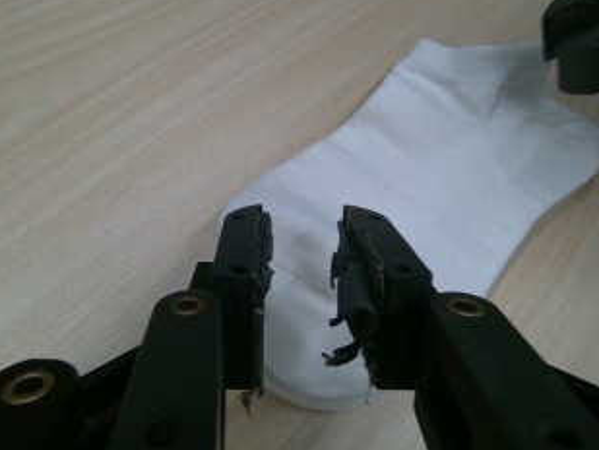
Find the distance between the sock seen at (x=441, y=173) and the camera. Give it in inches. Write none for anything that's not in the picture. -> About 7.0 in
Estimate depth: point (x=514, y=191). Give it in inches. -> About 7.2 in
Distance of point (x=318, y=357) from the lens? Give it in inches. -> About 4.7 in
